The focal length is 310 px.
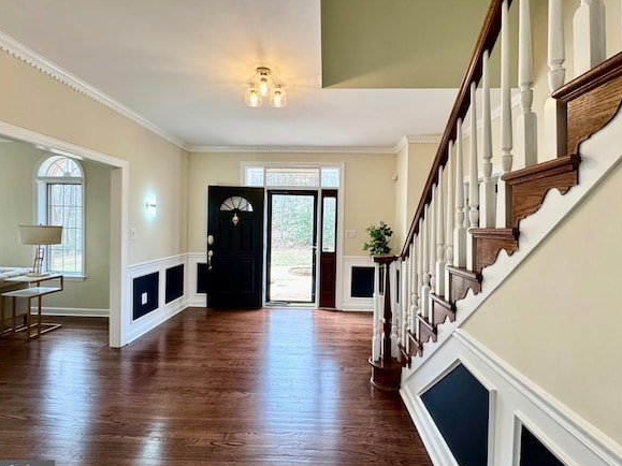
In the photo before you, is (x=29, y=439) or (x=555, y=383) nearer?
(x=555, y=383)

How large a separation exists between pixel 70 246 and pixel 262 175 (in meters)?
2.97

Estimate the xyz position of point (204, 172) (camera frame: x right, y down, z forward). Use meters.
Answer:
(-1.70, -0.98, 5.03)

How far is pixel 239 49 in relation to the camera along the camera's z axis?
219 centimetres

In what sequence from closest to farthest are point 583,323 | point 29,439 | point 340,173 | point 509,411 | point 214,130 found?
point 583,323, point 509,411, point 29,439, point 214,130, point 340,173

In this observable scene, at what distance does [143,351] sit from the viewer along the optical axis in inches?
130

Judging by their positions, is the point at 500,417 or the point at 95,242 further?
the point at 95,242

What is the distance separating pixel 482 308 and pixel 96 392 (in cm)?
285

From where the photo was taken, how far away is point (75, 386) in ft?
8.48

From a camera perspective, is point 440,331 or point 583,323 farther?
point 440,331

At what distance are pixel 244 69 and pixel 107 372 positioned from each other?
287cm

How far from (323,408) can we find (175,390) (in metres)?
1.20

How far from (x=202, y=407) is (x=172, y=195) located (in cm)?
313

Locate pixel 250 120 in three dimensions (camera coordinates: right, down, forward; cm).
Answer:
(-70, -132, 367)

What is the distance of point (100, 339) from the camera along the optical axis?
3.64 metres

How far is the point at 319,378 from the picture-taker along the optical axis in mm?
2746

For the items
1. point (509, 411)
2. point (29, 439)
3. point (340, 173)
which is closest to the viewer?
point (509, 411)

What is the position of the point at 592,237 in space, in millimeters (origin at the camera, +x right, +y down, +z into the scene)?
(678, 11, 746)

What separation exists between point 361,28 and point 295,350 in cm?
310

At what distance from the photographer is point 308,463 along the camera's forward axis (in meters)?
1.80

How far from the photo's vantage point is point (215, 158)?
5.01m

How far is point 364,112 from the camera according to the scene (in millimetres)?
3274

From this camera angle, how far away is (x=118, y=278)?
340 cm
